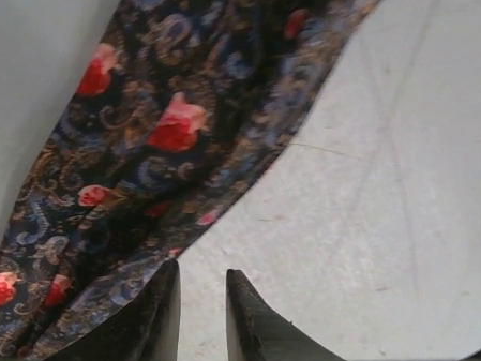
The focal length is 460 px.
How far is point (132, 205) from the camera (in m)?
0.159
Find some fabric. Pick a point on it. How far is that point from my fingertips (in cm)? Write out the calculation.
Where the fingertips would meet: at (199, 277), depth ≈ 14.9 cm
Fabric: at (227, 34), depth ≈ 13.5 cm
Forward = object depth - fingertip depth = 13.5 - 14.9 = -1.4 cm
Right of the fingertips ≈ 0.9 cm
Down from the fingertips ≈ -7.3 cm
Straight-line distance = sqrt(forward^2 + right^2 + down^2) = sqrt((-1.4)^2 + 0.9^2 + (-7.3)^2) = 7.5 cm
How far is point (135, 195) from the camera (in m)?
0.156
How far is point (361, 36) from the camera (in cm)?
15.5
